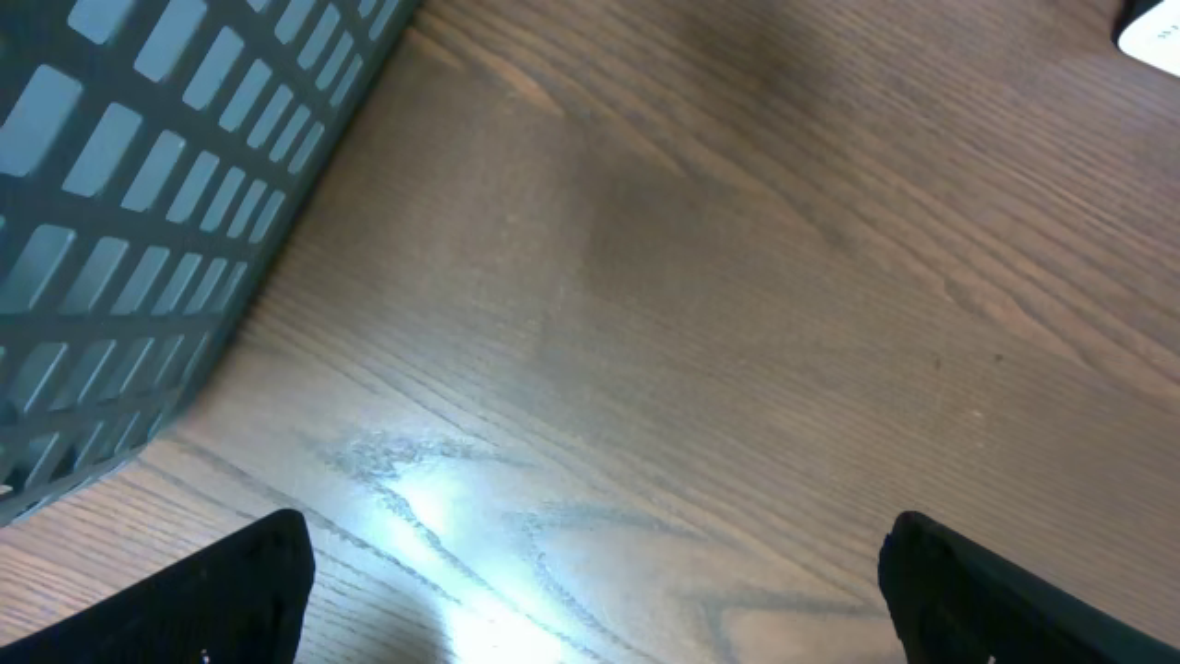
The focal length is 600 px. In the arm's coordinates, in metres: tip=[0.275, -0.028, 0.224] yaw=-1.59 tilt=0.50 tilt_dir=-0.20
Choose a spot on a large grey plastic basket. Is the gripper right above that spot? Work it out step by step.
Large grey plastic basket: at (177, 100)
Where the gripper would land: (548, 408)
Offset right in the image: about -0.115 m
Offset up in the image: about 0.105 m
Image right, in the arm's axes = (cos(yaw), sin(yaw)) = (cos(-1.59), sin(-1.59)) = (-0.019, -1.000)
Image up, in the arm's axes = (-sin(yaw), cos(yaw)) = (1.000, -0.019)
Move = offset right * image right + offset up * image up = -0.115 * (-0.019, -1.000) + 0.105 * (1.000, -0.019) = (0.107, 0.113) m
Goal = tip + move = (0.275, -0.028) + (0.107, 0.113) = (0.382, 0.085) m
Distance to move = sqrt(0.107^2 + 0.113^2) = 0.156 m
Lined up (within 0.02 m)? 0.156 >= 0.02, so no
